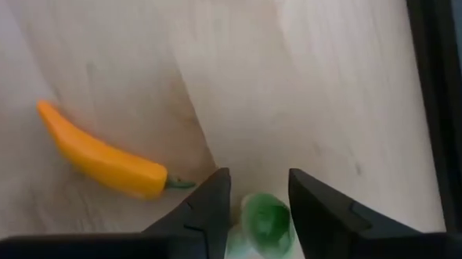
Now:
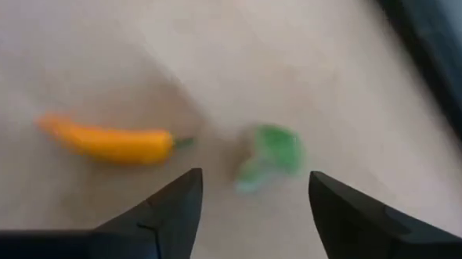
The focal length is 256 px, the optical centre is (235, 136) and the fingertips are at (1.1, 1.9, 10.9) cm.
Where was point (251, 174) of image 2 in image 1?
[236, 247]
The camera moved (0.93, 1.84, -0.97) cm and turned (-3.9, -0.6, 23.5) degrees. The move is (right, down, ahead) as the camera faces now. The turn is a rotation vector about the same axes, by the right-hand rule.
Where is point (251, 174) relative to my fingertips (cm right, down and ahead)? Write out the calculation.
Same point in image 1: (236, 247)
Lens distortion: small
With the camera's turn undone = (236, 247) rotated by (3.9, 0.6, -23.5) degrees = (278, 218)
Shift in y = 218 − 174 = 44 px
Pixels from centre = 218 − 136 = 82 px
Depth = (focal length × move down − pixels from centre × move ahead) ÷ shift = (256 × 1.84 − 82 × (-0.97)) ÷ 44 = (471.04 − (-79.54)) ÷ 44 = 550.58 ÷ 44 = 12.5 cm
Right of the camera = (x − centre x) × depth ÷ focal length = (251 − 235) × 12.5 ÷ 256 = 0.8 cm
Down from the camera = (y − centre y) × depth ÷ focal length = (174 − 136) × 12.5 ÷ 256 = 1.9 cm
Offset = (right, down, depth) − fingertips = (0.8, 1.9, 12.5) − (1.1, 1.9, 10.9) = (-0.3, 0.0, 1.6) cm
Is that point where the fingertips would close? maybe
